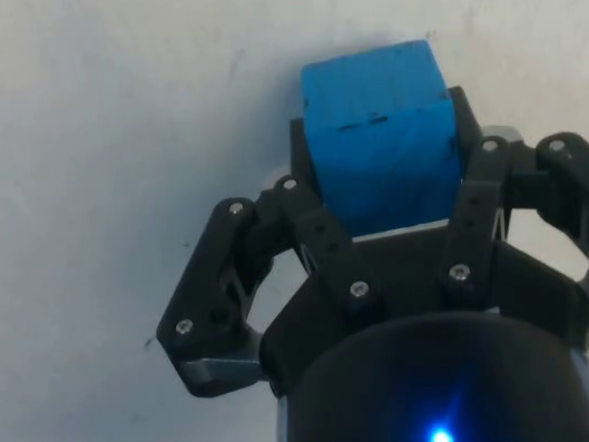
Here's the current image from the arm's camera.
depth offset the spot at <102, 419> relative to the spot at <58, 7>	149 millimetres
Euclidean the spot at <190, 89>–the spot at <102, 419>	232 millimetres
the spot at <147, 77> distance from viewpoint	288 millimetres
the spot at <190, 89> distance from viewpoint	291 millimetres
